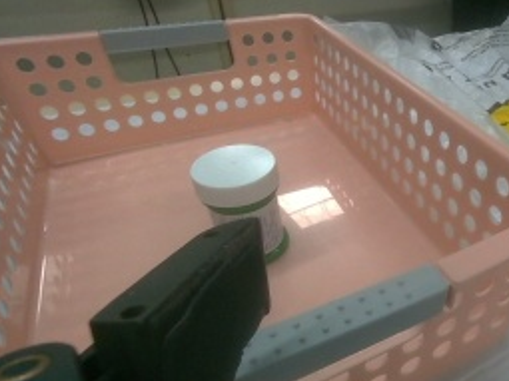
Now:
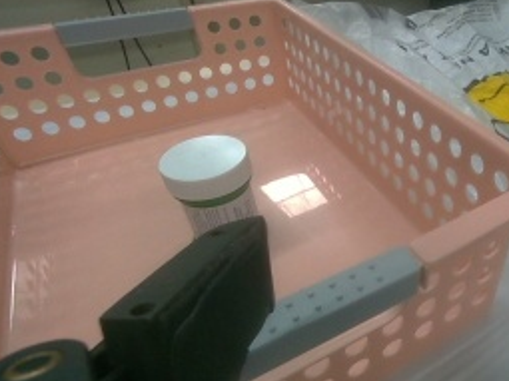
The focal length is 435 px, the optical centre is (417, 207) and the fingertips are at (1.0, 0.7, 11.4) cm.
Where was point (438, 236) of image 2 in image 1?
[463, 257]
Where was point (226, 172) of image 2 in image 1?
[255, 181]
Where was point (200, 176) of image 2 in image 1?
[230, 183]
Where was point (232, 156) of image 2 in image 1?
[262, 166]
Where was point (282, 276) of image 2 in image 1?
[305, 285]
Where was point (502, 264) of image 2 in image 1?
out of view
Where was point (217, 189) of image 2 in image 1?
[245, 196]
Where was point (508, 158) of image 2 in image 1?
out of view
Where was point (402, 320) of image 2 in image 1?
[422, 338]
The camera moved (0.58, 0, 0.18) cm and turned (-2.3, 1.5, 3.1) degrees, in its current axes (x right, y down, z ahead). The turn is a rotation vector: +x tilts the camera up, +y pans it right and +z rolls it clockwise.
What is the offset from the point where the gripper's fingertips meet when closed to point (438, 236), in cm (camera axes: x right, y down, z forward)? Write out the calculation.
Match in image 1: (463, 257)
Lens distortion: small, but the shift is too small to rely on once the turn is undone
Depth ≈ 13.2 cm
Right of the camera = (x - centre x) · depth / focal length = (438 - 417) · 13.2 / 435 = 0.6 cm
Down from the camera = (y - centre y) · depth / focal length = (236 - 207) · 13.2 / 435 = 0.9 cm
From the fingertips = (right, down, depth) - fingertips = (0.6, 0.9, 13.2) - (1.0, 0.7, 11.4) = (-0.4, 0.2, 1.8) cm
If I closed now, would that point be between the fingertips? no
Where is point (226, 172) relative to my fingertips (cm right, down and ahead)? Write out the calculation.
Match in image 1: (255, 181)
Lens distortion: small
With the camera's turn undone = (255, 181) rotated by (2.3, -1.5, -3.1) degrees = (240, 172)
Shift in x = 240 - 226 = 14 px
Pixels from centre = 240 - 417 = -177 px
Depth = (focal length · move right - pixels from centre · move ahead) / shift = (435 · 0.58 - (-177) · 0.18) / 14 = (252.3 - (-31.86)) / 14 = 284.16 / 14 = 20.3 cm
Right of the camera = (x - centre x) · depth / focal length = (226 - 417) · 20.3 / 435 = -8.9 cm
Down from the camera = (y - centre y) · depth / focal length = (172 - 207) · 20.3 / 435 = -1.6 cm
From the fingertips = (right, down, depth) - fingertips = (-8.9, -1.6, 20.3) - (1.0, 0.7, 11.4) = (-9.9, -2.3, 8.9) cm
If I closed now, would that point be between the fingertips? no
